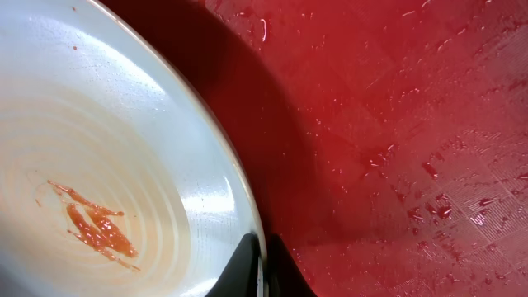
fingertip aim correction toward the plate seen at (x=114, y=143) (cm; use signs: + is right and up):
-5, +3
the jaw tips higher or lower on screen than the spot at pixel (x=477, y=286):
higher
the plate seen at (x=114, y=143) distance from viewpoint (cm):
9
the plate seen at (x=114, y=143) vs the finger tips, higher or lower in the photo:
higher
